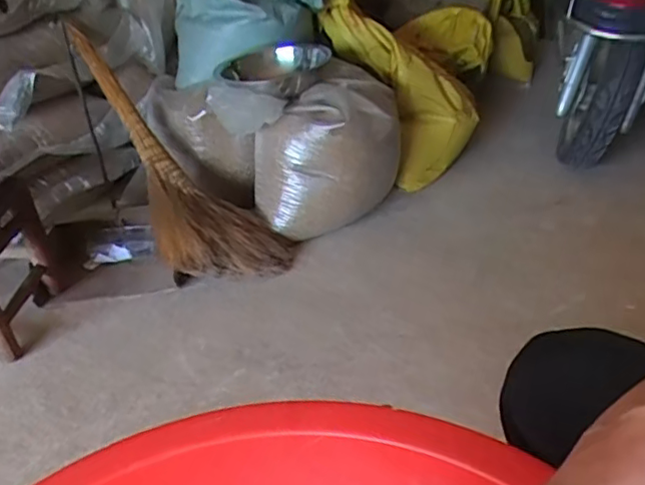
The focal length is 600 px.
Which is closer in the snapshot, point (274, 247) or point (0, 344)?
point (0, 344)

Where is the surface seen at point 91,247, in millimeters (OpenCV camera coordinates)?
(-571, 11, 1475)

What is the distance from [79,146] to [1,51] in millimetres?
277

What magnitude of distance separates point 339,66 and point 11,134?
820 mm

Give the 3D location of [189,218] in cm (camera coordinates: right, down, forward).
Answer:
(-30.2, -5.4, 135.9)

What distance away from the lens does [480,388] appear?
1.085 meters

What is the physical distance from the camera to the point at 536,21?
2.277m

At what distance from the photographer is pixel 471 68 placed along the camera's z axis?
2.018 meters

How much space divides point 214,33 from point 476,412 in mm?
1087

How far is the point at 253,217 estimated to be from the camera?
4.672ft

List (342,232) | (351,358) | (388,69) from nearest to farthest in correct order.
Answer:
(351,358) < (342,232) < (388,69)

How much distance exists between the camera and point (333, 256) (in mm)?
1389

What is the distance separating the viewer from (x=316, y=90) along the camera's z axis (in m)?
1.376

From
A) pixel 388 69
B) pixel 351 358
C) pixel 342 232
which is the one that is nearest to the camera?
pixel 351 358

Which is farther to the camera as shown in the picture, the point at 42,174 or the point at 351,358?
the point at 42,174

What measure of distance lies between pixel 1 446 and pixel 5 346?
0.218m

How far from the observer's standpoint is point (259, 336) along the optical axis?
1218mm

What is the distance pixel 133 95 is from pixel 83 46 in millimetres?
207

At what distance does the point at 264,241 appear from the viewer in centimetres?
138.6

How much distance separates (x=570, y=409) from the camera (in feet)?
1.364

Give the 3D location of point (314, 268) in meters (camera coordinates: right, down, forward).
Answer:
(-0.017, 0.058, 1.350)

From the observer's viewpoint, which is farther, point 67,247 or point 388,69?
point 388,69

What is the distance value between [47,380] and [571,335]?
1039mm
